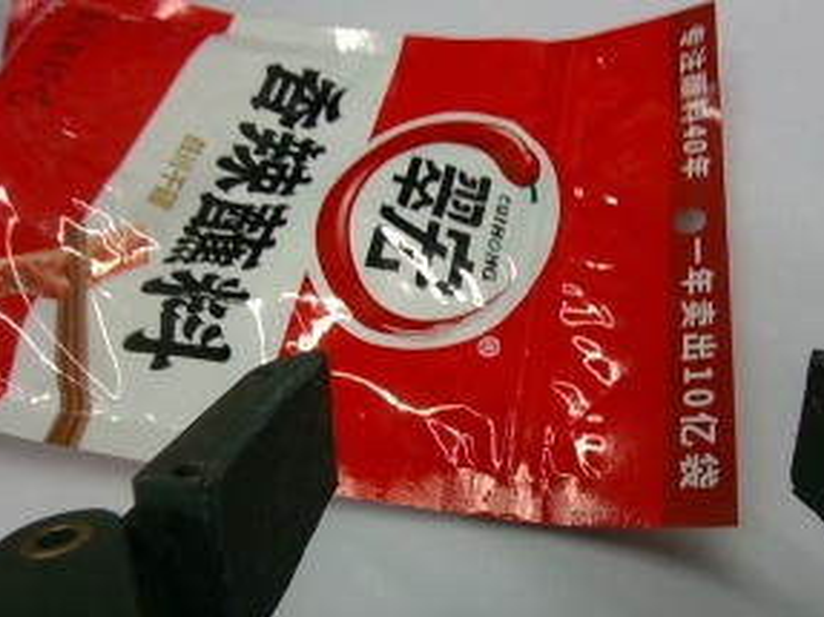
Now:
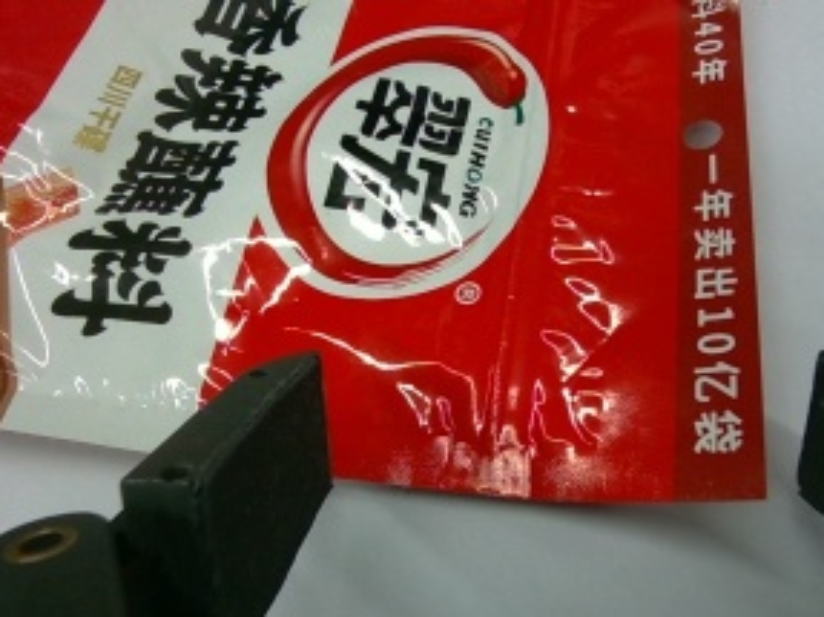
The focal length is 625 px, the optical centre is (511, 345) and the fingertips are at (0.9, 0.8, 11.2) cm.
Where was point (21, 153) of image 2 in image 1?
[102, 209]
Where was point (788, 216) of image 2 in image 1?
[759, 293]
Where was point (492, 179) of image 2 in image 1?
[511, 249]
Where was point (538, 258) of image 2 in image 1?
[550, 319]
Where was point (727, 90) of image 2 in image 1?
[710, 184]
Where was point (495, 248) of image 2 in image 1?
[512, 309]
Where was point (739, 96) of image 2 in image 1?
[720, 189]
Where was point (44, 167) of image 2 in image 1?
[120, 222]
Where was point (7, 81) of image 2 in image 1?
[91, 146]
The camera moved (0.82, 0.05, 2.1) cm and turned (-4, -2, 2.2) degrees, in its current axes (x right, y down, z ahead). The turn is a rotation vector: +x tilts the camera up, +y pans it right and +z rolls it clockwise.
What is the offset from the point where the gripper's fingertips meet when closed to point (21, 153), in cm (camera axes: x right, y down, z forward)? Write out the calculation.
In image 1: (102, 209)
Lens distortion: small
Corrected for the turn = (102, 209) rotated by (4, 2, -2.2) degrees = (120, 182)
Disparity in x = 120 − 21 = 99 px
Pixels from centre = 120 − 511 = -391 px
Depth = (focal length × move right − pixels from centre × move ahead) / disparity = (625 × 0.82 − (-391) × 2.1) / 99 = (512.5 − (-821.1)) / 99 = 1333.6 / 99 = 13.5 cm
Right of the camera = (x − centre x) × depth / focal length = (21 − 511) × 13.5 / 625 = -10.6 cm
Down from the camera = (y − centre y) × depth / focal length = (153 − 345) × 13.5 / 625 = -4.1 cm
From the fingertips = (right, down, depth) − fingertips = (-10.6, -4.1, 13.5) − (0.9, 0.8, 11.2) = (-11.5, -4.9, 2.3) cm
Between the fingers? no
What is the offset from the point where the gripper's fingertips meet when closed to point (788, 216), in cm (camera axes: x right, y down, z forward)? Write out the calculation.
In image 1: (759, 293)
Lens distortion: small
Corrected for the turn = (759, 293) rotated by (4, 2, -2.2) degrees = (784, 237)
Disparity in y = 237 − 216 = 21 px
Pixels from centre = 237 − 345 = -108 px
Depth = (focal length × move down − pixels from centre × move ahead) / disparity = (625 × 0.05 − (-108) × 2.1) / 21 = (31.25 − (-226.8)) / 21 = 258.05 / 21 = 12.3 cm
Right of the camera = (x − centre x) × depth / focal length = (788 − 511) × 12.3 / 625 = 5.5 cm
Down from the camera = (y − centre y) × depth / focal length = (216 − 345) × 12.3 / 625 = -2.5 cm
From the fingertips = (right, down, depth) − fingertips = (5.5, -2.5, 12.3) − (0.9, 0.8, 11.2) = (4.6, -3.3, 1.1) cm
Between the fingers? no
